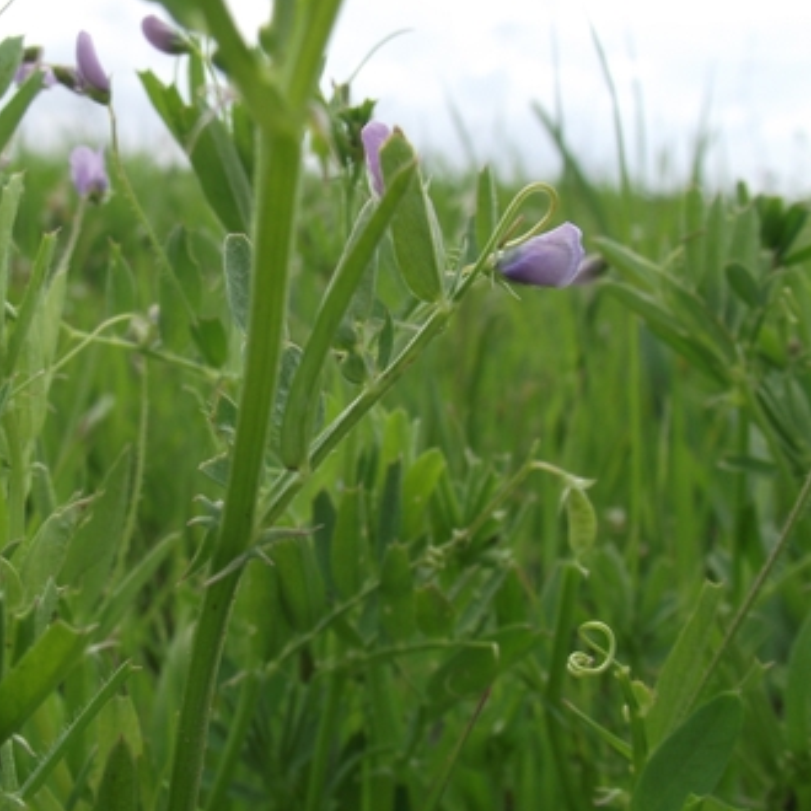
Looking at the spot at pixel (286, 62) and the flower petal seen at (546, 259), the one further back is the flower petal seen at (546, 259).
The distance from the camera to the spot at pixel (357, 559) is 339 mm.
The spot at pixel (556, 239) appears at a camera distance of 276 mm.
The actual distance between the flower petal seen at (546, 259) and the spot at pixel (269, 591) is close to 87 mm.
